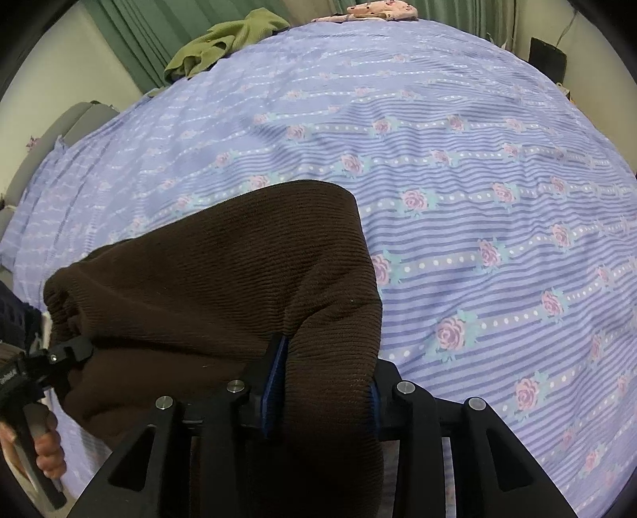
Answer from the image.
The spot at pixel column 322, row 303: more than 7 centimetres from the lens or not? Answer in JSON.
Answer:
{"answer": true}
The spot at pixel column 348, row 413: more than 10 centimetres from the lens or not? Answer in JSON.
Answer:
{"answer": false}
The spot at pixel column 274, row 66: more than 57 centimetres from the lens or not? Answer in JSON.
Answer:
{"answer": false}
The spot at pixel column 476, row 314: more than 30 centimetres from the lens or not? Answer in JSON.
Answer:
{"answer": false}
The spot at pixel column 456, row 413: more than 11 centimetres from the lens or not? Answer in JSON.
Answer:
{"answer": false}
The spot at pixel column 202, row 116: more than 20 centimetres from the lens or not? Answer in JSON.
Answer:
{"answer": true}
camera to the spot at pixel column 434, row 219 distance pls
Measure in cm. Round it. Answer in JSON.
Answer:
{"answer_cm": 16}
What is the true 3D distance from the spot at pixel column 202, row 116 to the spot at pixel column 434, row 219, in cm? Round it. Answer in JSON.
Answer:
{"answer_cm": 39}
